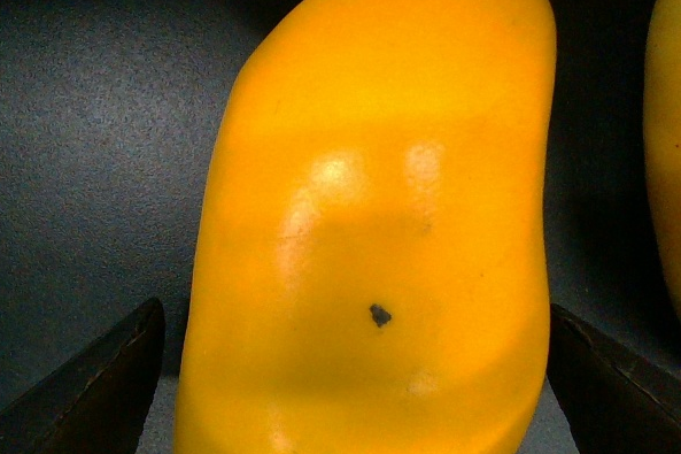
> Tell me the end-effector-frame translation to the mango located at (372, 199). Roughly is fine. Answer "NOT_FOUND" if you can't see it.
0 cm to the right, 4 cm up and 2 cm back.
